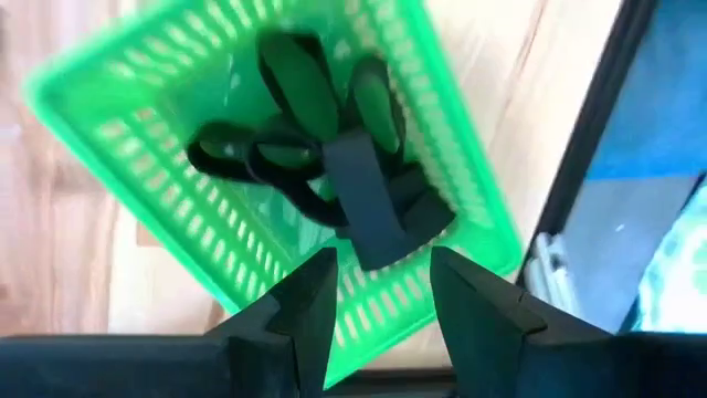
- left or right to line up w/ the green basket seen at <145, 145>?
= left
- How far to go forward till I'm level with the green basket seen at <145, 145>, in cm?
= 3.2
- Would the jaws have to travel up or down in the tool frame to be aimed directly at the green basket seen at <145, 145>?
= up
